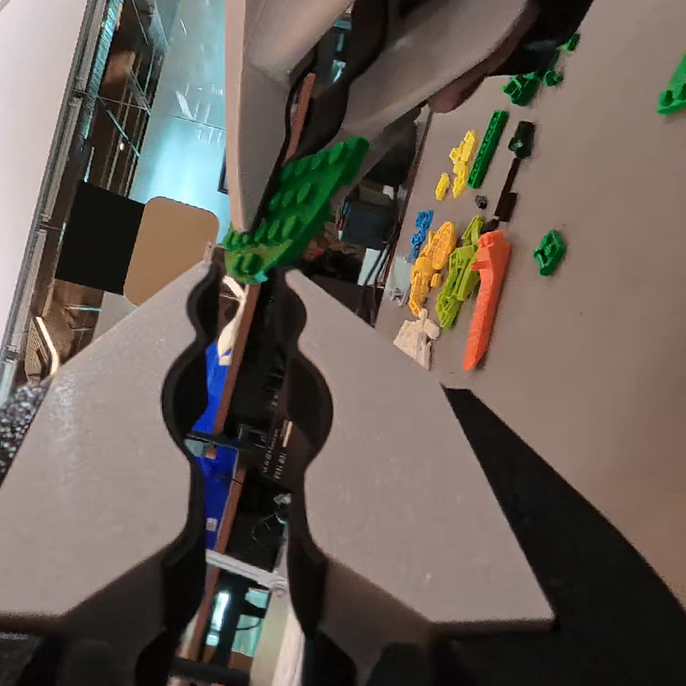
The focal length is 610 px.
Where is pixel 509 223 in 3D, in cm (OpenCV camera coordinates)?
(8.3, -6.5, 34.0)

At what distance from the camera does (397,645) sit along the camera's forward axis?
0.207 feet

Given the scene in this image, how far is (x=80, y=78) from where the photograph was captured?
152.01 inches

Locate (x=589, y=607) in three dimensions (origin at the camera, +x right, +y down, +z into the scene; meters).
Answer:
(0.025, 0.028, 0.071)

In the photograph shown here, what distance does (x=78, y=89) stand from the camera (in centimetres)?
385.4

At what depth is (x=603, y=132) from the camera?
0.268 metres

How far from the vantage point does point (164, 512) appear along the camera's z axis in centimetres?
7.2

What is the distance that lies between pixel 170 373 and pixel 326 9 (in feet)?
0.317

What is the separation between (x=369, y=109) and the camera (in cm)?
16.5

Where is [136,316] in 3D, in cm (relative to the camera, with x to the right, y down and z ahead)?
(-3.8, -0.5, 10.6)

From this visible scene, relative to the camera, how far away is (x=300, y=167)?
16.2 cm

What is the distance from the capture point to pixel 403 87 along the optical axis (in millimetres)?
160

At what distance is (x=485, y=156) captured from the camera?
15.55 inches
